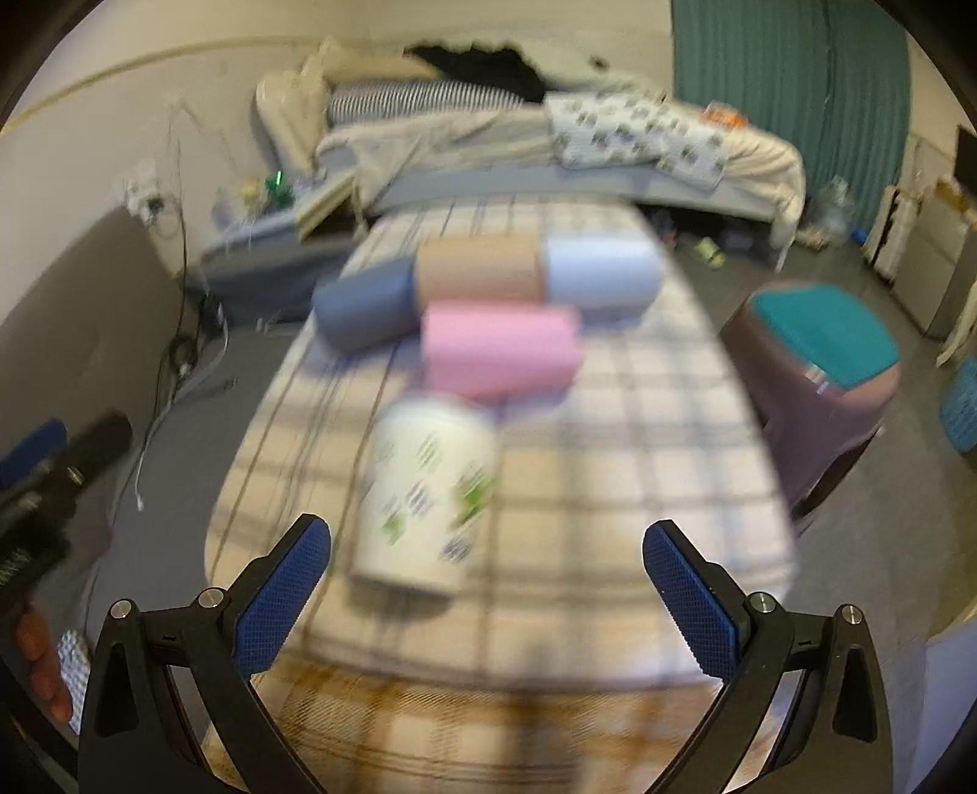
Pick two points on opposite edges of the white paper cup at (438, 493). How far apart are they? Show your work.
True span ≈ 5.7 cm
Edges: (367, 480), (487, 503)
Span in the image = sqrt((487 - 367)^2 + (503 - 480)^2) = 122 px
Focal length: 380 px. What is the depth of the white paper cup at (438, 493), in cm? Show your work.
Distance from the camera = focal length * true span / span in the image = 380 * 5.7 / 122 = 17.8 cm
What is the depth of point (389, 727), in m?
0.128
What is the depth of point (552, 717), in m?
0.133
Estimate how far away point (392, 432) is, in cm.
17.4
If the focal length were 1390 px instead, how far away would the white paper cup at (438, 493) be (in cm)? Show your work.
Distance from the camera = focal length * true span / span in the image = 1390 * 5.7 / 122 = 64.9 cm
